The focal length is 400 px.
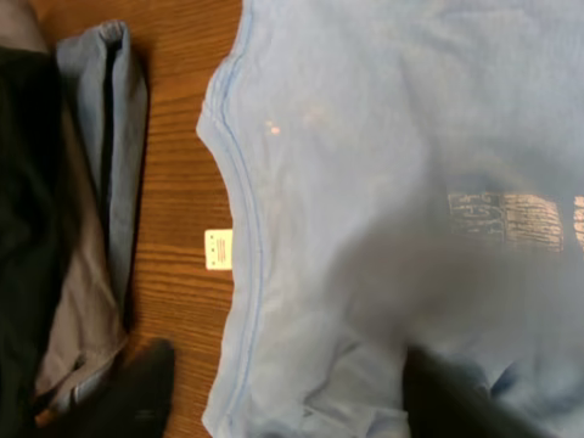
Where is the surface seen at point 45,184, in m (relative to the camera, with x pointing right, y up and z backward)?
(-0.143, 0.020, -0.228)

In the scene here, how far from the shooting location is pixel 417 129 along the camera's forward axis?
20.6 cm

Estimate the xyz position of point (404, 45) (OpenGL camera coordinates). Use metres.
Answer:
(0.060, 0.092, -0.210)

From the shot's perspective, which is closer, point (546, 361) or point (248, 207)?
point (546, 361)

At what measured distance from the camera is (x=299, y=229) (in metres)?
0.23

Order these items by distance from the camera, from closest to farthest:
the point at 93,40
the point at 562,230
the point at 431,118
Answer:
the point at 562,230
the point at 431,118
the point at 93,40

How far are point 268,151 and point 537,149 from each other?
143mm

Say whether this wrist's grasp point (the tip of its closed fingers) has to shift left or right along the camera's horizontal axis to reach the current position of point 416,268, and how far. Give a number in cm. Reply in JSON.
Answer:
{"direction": "right", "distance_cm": 6.5}

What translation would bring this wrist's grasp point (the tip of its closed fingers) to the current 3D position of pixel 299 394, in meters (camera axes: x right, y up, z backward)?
(0.006, -0.069, -0.135)

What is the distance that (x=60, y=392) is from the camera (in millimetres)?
271

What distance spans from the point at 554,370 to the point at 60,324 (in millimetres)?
272

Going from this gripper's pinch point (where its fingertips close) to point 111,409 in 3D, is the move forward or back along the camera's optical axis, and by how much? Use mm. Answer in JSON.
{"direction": "back", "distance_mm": 34}

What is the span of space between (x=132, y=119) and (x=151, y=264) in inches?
4.10

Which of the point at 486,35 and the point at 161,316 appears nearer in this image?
the point at 486,35

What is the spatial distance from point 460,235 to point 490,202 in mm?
21

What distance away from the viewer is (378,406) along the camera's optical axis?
8.28 inches

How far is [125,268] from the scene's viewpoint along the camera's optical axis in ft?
0.94

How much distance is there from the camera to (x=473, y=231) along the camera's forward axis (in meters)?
0.19

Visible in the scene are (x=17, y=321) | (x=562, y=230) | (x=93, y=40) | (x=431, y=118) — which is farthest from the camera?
(x=93, y=40)

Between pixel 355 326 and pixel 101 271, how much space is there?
0.17m

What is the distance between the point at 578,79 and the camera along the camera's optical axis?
6.87 inches

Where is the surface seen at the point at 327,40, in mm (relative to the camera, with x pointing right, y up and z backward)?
(21, 104, -230)

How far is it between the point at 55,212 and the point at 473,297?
0.24 metres

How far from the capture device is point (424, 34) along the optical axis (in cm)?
20.6

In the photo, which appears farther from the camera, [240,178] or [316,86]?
[240,178]

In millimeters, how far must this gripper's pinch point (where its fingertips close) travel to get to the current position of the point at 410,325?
128

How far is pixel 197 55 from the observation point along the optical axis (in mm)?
275
